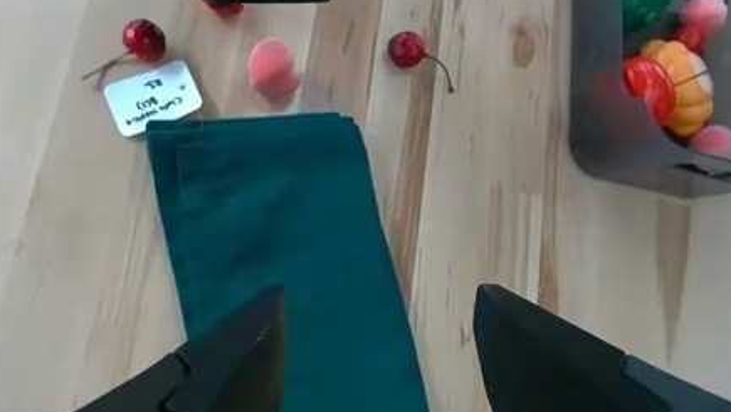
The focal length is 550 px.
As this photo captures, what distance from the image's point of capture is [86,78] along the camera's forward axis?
1.010ft

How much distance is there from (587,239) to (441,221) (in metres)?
0.111

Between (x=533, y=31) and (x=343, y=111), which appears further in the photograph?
(x=533, y=31)

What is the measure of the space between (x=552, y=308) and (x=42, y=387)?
0.305 meters

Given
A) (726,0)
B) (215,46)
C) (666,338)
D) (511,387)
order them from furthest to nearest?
(726,0) > (666,338) > (215,46) > (511,387)

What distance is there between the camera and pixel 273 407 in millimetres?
90

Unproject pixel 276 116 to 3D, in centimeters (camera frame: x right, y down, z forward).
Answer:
(-5.5, -5.4, 33.0)

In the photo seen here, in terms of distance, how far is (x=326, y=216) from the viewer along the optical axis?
32.3cm

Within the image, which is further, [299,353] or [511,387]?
[299,353]

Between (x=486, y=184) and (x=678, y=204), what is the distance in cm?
15.9

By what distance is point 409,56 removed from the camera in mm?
360

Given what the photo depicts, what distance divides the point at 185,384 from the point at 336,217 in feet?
0.856

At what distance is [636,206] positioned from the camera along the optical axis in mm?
403

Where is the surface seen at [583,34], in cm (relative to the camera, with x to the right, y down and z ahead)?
(15.7, -12.4, 40.1)

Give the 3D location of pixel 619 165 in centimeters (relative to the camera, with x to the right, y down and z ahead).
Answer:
(16.9, -2.7, 37.0)

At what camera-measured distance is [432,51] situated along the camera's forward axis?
38.2 cm

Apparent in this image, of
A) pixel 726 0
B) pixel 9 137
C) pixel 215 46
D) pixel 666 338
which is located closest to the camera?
pixel 9 137

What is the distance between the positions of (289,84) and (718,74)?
1.139 feet

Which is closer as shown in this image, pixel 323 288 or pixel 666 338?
pixel 323 288

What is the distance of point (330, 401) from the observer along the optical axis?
29.8 cm

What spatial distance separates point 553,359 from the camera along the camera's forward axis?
0.250ft

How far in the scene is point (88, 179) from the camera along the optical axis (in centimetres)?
29.6

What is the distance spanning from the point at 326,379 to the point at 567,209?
0.673 feet
